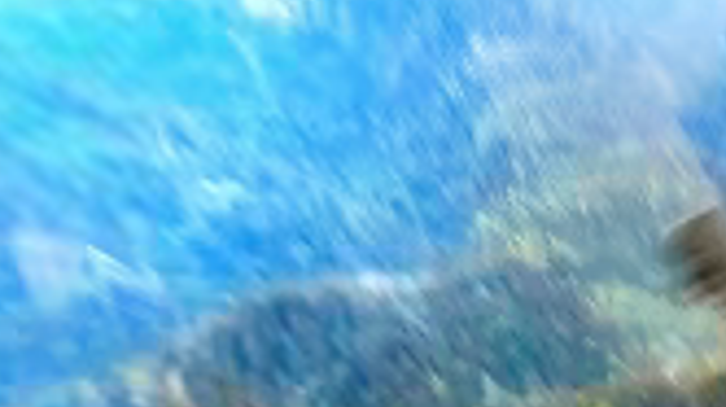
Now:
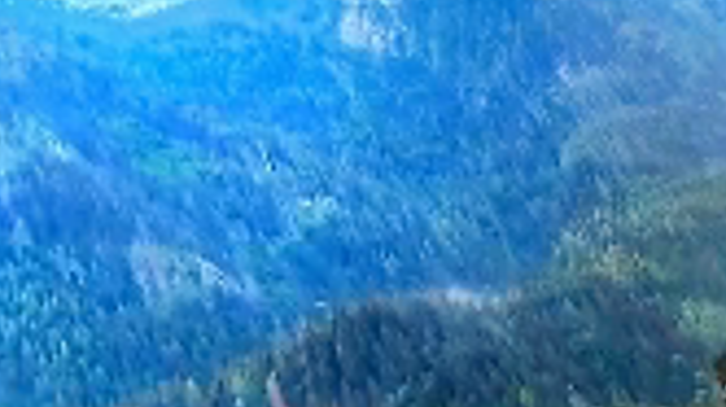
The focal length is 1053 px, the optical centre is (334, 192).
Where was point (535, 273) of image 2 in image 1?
[450, 258]
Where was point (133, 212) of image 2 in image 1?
[17, 198]
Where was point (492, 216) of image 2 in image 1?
[405, 199]
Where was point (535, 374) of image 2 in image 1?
[449, 361]
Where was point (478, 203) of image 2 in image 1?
[391, 185]
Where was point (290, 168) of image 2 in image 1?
[191, 149]
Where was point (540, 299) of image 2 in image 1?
[454, 285]
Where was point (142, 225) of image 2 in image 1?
[27, 213]
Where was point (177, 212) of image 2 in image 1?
[66, 198]
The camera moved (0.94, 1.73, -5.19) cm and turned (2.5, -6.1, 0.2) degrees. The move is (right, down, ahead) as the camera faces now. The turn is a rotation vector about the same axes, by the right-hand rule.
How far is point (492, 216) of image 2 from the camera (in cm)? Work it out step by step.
Same point in image 1: (405, 199)
Lens distortion: small
With the camera's turn undone = (405, 199) rotated by (-2.5, 6.1, -0.2) degrees = (519, 245)
Disparity in y = 245 - 216 = 29 px
Pixels from centre = 245 - 192 = 53 px
Depth = (focal length * move down - pixels from centre * move ahead) / disparity = (1053 * 1.73 - 53 * (-5.19)) / 29 = (1821.69 - (-275.07)) / 29 = 2096.76 / 29 = 72.3 cm
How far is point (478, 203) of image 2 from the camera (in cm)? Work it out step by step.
Same point in image 1: (391, 185)
Lens distortion: small
With the camera's turn undone = (391, 185) rotated by (-2.5, 6.1, -0.2) degrees = (505, 231)
Disparity in y = 231 - 203 = 28 px
Pixels from centre = 231 - 192 = 39 px
Depth = (focal length * move down - pixels from centre * move ahead) / disparity = (1053 * 1.73 - 39 * (-5.19)) / 28 = (1821.69 - (-202.41)) / 28 = 2024.1 / 28 = 72.3 cm
